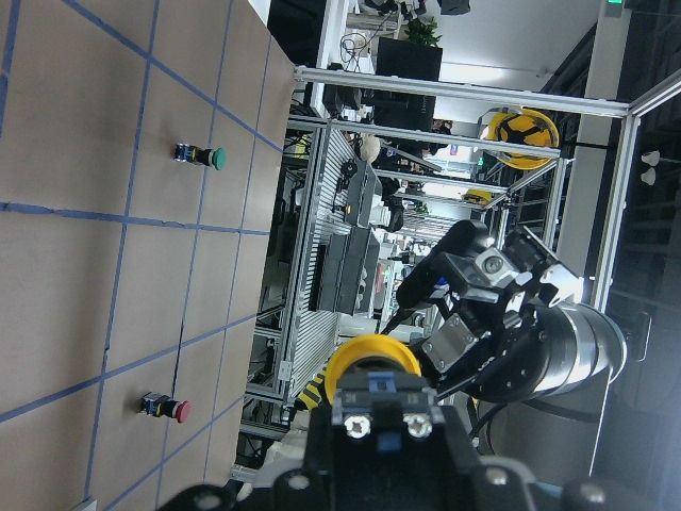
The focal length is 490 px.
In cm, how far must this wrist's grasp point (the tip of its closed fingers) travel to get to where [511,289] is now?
11.1

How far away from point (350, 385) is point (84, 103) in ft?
1.978

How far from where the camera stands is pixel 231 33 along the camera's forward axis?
981 millimetres

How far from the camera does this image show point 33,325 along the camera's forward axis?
0.589 metres

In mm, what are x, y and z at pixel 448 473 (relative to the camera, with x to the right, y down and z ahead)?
(27, 55, 127)

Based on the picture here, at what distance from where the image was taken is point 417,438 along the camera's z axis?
134 millimetres

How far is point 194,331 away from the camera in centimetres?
104.3

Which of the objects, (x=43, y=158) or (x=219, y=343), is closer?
(x=43, y=158)

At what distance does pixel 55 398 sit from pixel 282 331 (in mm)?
1389

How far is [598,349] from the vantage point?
0.371 m

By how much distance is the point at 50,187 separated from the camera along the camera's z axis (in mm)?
579

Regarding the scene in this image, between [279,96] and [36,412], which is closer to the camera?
[36,412]

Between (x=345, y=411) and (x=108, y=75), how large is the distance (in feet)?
2.142

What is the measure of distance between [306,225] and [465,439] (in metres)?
1.925

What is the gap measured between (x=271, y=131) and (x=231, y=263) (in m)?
0.384

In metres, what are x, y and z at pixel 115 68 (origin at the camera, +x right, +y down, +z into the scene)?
(-0.304, -0.252, 0.657)

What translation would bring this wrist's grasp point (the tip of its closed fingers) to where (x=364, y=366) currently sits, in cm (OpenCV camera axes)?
(-0.4, -1.5, 3.2)

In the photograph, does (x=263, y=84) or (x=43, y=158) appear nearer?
(x=43, y=158)

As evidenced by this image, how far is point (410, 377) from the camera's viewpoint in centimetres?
16.2

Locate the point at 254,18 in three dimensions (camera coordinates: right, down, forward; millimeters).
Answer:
(-194, -524, 1081)

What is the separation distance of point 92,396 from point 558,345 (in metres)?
0.679

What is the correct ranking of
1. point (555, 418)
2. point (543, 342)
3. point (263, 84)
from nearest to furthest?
point (543, 342) → point (555, 418) → point (263, 84)

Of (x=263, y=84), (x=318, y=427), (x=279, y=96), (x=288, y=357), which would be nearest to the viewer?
(x=318, y=427)

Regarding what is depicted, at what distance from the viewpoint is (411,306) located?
0.342 meters

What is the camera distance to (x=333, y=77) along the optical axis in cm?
141.4

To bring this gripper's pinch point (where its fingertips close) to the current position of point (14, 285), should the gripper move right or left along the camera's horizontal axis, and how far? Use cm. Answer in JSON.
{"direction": "left", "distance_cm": 38.1}

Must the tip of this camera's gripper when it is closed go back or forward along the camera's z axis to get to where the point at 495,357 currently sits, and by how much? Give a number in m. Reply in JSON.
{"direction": "forward", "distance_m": 0.119}
